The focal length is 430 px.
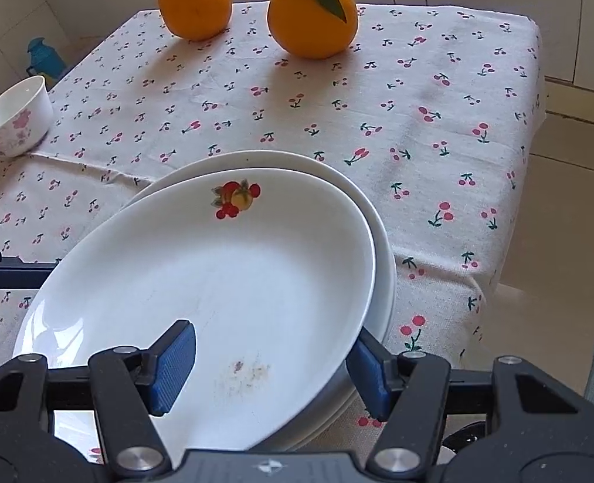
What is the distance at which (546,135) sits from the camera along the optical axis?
930 millimetres

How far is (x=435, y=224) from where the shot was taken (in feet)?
0.794

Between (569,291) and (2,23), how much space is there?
2.212 meters

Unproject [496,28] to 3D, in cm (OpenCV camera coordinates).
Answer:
(18.7, -19.4, 34.0)

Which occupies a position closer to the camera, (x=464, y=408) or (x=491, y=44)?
(x=464, y=408)

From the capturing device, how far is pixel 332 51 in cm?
35.4

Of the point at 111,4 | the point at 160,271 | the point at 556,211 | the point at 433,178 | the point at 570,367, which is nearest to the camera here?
the point at 160,271

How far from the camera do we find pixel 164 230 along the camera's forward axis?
217 mm

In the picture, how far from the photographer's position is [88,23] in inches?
62.99

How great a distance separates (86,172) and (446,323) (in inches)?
12.75

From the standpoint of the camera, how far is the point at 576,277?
0.730 m

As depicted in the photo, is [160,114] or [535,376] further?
[160,114]

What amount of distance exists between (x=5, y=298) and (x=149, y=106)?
227 mm

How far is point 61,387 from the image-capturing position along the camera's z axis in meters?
0.083

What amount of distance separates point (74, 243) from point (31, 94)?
25.8 cm

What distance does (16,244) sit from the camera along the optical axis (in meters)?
0.335

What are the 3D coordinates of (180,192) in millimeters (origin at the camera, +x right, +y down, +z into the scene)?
(-60, -26, 222)

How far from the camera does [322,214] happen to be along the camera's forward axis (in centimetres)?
18.9

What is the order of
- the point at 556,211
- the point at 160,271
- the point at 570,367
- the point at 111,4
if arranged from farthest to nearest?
the point at 111,4 > the point at 556,211 > the point at 570,367 > the point at 160,271

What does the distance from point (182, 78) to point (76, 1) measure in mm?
1605

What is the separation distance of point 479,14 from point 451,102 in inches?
5.70

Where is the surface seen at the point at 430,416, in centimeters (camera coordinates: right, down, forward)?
(2.4, 3.0, 7.0)
